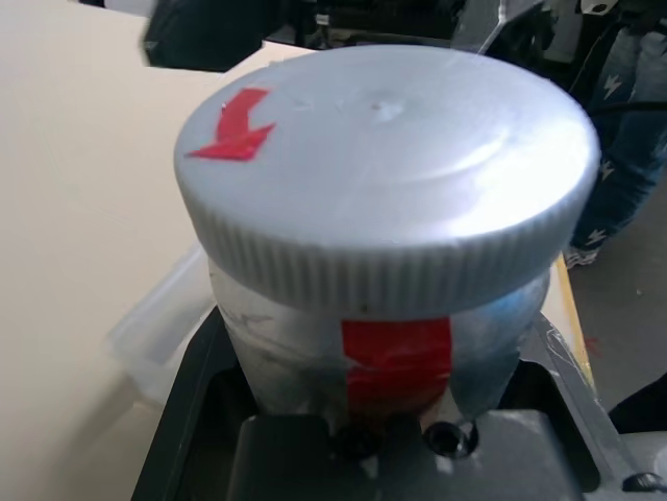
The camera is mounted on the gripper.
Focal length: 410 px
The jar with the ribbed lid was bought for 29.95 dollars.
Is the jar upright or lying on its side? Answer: The jar is standing upright.
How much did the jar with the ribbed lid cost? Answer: 29.95 dollars
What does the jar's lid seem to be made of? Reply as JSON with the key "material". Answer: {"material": "plastic"}
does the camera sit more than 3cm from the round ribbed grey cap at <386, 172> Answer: Yes
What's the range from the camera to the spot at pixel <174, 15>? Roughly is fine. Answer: ~12cm
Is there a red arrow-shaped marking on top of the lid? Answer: Yes, there is.
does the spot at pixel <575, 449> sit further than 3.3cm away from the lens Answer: Yes
